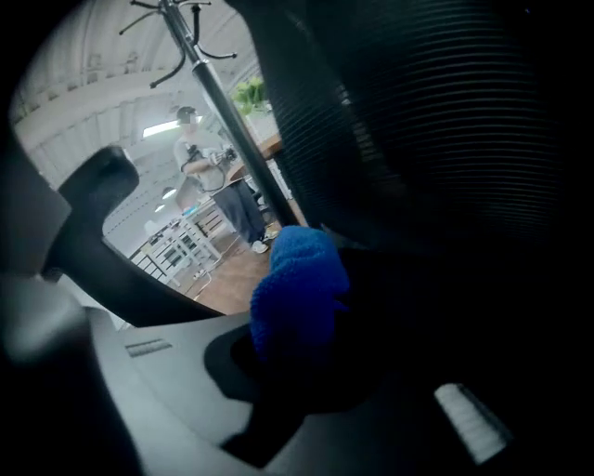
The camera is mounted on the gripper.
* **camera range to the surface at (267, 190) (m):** 0.305
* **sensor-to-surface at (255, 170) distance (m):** 0.282
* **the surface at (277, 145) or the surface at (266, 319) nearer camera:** surface at (266, 319)
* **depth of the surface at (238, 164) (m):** 0.448
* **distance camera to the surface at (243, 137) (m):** 0.245
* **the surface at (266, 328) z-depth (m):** 0.062
